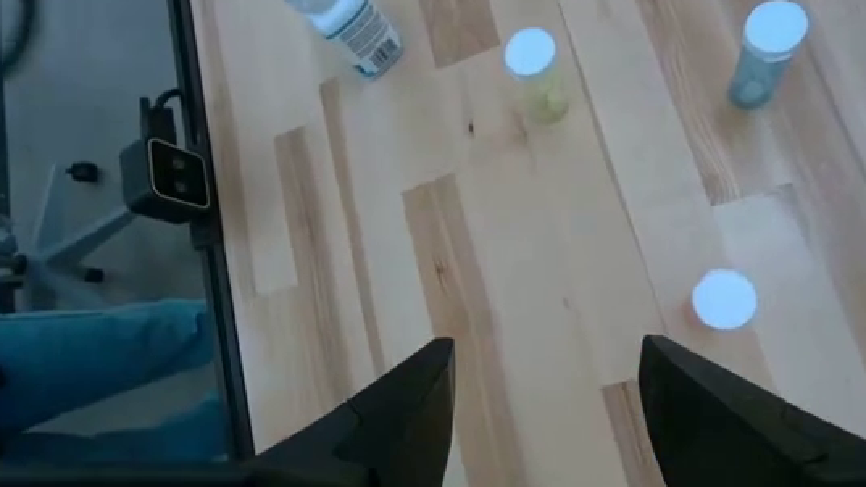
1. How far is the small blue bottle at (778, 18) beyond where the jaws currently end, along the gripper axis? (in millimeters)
170 mm
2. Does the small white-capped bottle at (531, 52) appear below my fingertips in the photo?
No
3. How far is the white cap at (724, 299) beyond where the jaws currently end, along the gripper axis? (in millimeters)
114 mm
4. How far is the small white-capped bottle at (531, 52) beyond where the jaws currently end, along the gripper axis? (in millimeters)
197 mm
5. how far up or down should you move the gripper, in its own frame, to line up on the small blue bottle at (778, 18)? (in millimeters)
Up by 81 mm
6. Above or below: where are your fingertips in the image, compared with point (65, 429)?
Above
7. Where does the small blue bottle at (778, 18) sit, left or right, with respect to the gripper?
Right
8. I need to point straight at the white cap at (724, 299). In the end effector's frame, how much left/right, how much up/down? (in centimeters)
Right by 8.7 cm / down by 3.6 cm
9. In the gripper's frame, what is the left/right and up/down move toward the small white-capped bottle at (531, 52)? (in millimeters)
Right by 5 mm / up by 67 mm
